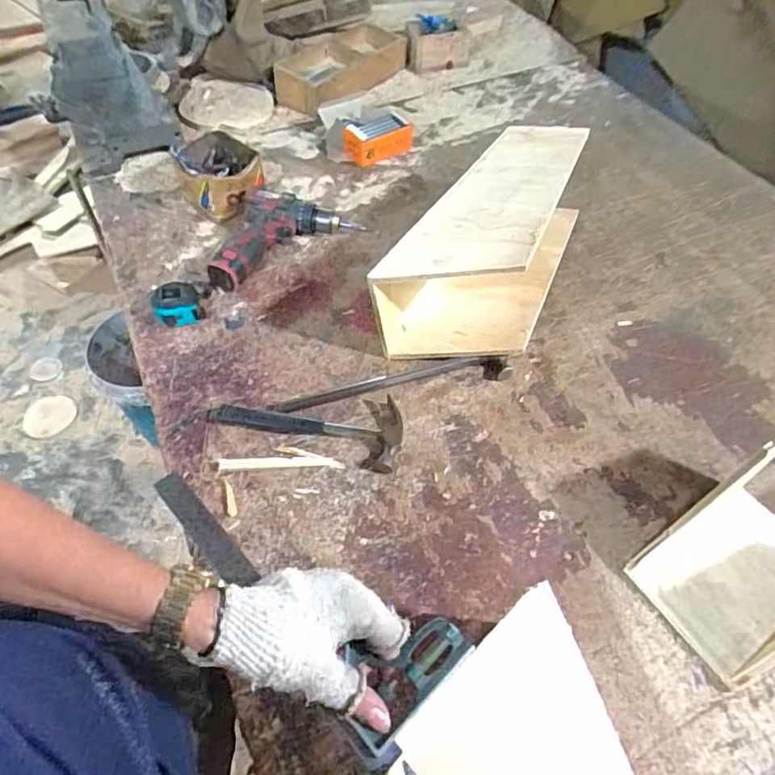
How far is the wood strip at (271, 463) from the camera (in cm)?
66.4
